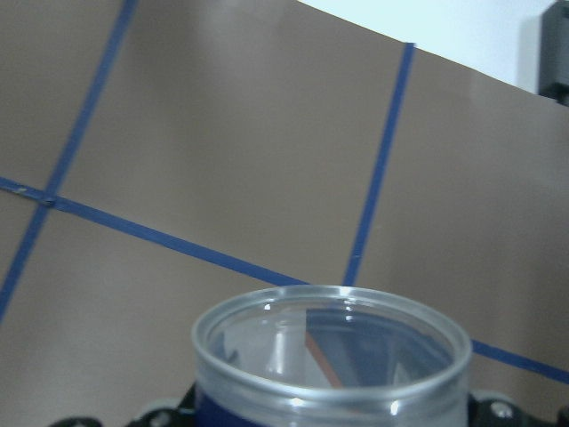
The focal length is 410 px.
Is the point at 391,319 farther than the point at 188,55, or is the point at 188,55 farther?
the point at 188,55

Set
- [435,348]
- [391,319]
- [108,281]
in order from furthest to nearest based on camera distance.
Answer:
[108,281]
[435,348]
[391,319]

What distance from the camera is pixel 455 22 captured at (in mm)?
396

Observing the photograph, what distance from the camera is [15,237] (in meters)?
0.311

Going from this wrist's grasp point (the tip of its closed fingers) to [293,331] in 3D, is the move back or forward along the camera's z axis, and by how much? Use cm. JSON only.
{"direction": "forward", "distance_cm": 5.6}

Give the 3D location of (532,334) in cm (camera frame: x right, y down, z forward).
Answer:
(21.1, 10.2, 35.2)

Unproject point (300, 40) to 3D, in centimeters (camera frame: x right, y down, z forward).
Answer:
(1.3, -15.4, 36.3)

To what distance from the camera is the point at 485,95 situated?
1.245ft

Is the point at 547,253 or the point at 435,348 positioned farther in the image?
the point at 547,253

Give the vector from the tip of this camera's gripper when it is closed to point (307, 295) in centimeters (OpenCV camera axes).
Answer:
(-0.1, -1.6, 5.2)

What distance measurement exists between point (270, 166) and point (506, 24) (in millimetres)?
278

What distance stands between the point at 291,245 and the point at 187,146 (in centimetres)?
11.7

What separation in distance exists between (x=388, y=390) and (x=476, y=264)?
0.851 ft

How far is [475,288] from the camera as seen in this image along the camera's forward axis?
351mm

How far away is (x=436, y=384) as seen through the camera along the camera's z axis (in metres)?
0.119

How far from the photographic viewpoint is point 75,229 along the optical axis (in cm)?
31.7

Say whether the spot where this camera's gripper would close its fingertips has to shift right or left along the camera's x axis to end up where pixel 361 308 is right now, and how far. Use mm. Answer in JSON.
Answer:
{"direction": "right", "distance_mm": 28}

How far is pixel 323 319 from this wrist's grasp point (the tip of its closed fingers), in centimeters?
6.6

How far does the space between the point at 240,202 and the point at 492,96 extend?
0.253 metres

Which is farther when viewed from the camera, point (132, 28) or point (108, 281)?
point (132, 28)

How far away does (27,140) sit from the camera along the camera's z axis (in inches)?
12.63

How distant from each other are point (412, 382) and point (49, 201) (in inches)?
11.71

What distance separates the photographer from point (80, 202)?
32.0cm

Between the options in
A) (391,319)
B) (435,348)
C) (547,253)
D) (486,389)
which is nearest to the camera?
(391,319)

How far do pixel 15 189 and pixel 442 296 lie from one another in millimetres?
351

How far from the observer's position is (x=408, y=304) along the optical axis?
27.8 centimetres

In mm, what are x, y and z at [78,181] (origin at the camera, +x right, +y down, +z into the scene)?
(-162, -26, 322)
